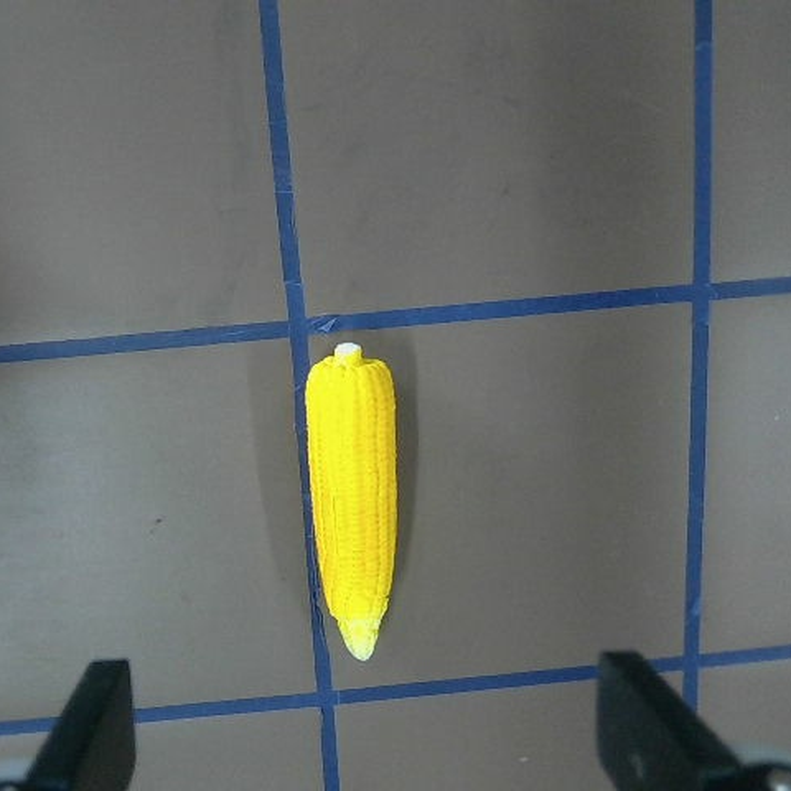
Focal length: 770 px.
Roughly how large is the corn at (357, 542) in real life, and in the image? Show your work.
True size ≈ 18.9 cm
Edges: (347, 343), (363, 659)
Size in the image = sqrt((363 - 347)^2 + (659 - 343)^2) = 316 px
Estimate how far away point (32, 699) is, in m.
0.48
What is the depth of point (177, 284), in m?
0.43
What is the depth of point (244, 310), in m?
0.44
